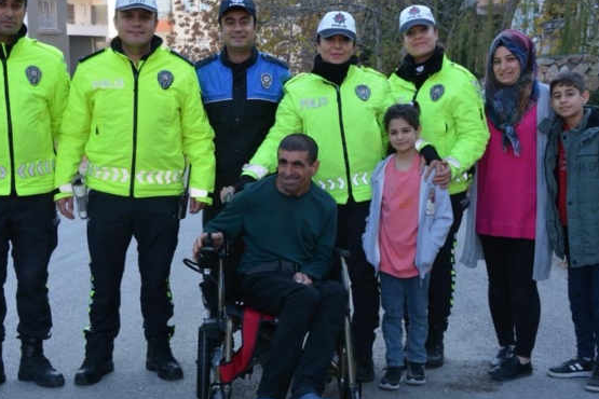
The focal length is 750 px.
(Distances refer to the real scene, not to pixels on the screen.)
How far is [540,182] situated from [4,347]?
3.68 meters

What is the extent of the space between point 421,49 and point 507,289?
5.11 feet

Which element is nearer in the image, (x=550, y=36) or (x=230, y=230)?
(x=230, y=230)

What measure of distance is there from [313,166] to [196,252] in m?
0.77

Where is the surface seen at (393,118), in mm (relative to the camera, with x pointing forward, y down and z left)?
(4186, -457, -527)

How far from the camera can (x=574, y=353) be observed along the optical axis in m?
4.94

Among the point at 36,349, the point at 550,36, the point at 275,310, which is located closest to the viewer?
the point at 275,310

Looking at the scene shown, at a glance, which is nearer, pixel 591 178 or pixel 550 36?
pixel 591 178

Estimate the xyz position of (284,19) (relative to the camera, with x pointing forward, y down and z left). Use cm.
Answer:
(1431, -346, 29)

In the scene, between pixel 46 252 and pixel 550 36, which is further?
pixel 550 36

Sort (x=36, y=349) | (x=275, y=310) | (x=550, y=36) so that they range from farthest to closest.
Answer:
(x=550, y=36), (x=36, y=349), (x=275, y=310)

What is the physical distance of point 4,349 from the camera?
5.06 m

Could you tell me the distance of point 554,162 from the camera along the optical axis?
4.35 meters

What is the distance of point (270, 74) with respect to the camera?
178 inches

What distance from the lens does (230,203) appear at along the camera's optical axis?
13.4 feet

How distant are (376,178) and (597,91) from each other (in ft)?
33.2

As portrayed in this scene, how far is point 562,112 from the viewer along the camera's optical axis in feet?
13.9

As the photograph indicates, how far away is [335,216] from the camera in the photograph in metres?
4.14

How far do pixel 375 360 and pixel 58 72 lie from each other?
8.77 feet

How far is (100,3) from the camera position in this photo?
148 feet

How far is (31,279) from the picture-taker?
4.39 m

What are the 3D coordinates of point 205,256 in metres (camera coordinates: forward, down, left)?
(3.87, 0.29, 0.49)

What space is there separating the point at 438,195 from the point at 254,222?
1.06 m
